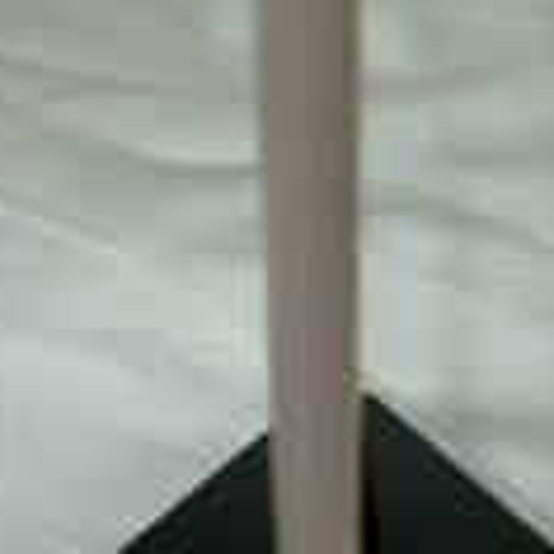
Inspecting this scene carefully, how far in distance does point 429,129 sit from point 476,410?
5.4cm

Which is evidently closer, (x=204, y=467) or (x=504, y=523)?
(x=504, y=523)

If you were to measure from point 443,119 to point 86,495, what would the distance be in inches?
4.17

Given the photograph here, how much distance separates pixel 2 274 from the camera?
0.756 ft

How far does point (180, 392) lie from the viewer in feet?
0.745

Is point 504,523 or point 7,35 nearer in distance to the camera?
point 504,523

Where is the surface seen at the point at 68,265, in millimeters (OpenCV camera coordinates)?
(-42, -2, 228)

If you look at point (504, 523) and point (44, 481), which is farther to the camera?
point (44, 481)

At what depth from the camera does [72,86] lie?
0.724 ft

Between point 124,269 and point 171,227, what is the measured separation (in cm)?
1.3

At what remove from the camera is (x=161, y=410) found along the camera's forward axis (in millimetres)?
229

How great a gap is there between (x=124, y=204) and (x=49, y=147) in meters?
0.019

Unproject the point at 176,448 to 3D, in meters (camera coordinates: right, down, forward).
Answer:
(-0.020, 0.035, 0.229)

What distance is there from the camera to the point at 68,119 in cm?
22.2

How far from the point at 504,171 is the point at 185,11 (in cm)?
6.7

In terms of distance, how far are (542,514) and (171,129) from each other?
10.3 cm

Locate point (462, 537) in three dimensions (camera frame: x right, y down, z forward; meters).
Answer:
(0.021, 0.029, 0.125)

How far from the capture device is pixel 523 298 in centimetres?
20.9

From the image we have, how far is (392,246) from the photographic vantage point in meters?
0.211

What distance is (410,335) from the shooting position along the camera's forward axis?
0.214 meters

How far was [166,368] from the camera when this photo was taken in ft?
0.745
